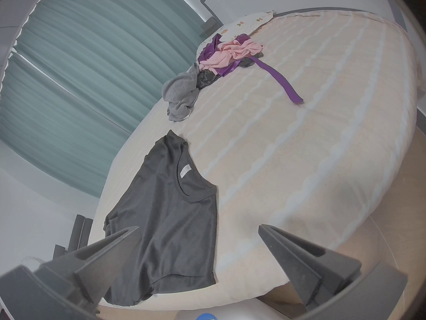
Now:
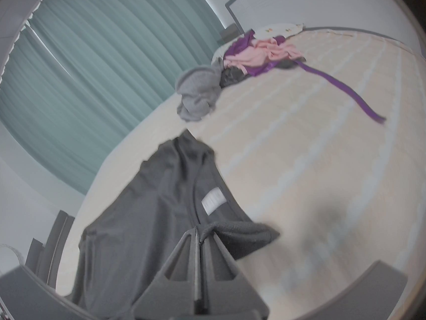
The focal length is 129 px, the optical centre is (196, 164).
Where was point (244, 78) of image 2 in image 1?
[215, 79]
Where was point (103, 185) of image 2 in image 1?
[116, 182]
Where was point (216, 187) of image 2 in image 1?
[188, 163]
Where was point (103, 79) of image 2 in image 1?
[99, 89]
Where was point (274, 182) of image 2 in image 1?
[216, 156]
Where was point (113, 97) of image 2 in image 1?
[112, 104]
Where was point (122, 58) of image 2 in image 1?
[114, 67]
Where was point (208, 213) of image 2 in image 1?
[182, 177]
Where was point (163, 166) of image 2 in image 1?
[159, 156]
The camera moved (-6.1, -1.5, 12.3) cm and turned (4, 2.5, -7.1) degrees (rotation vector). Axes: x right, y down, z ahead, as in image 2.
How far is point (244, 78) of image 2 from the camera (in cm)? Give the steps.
In image 1: (215, 79)
Lens distortion: too large to triangulate
Depth by eye ≈ 36.1 cm
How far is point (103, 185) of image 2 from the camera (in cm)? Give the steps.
In image 1: (116, 182)
Lens distortion: too large to triangulate
Depth by eye ≈ 59.9 cm
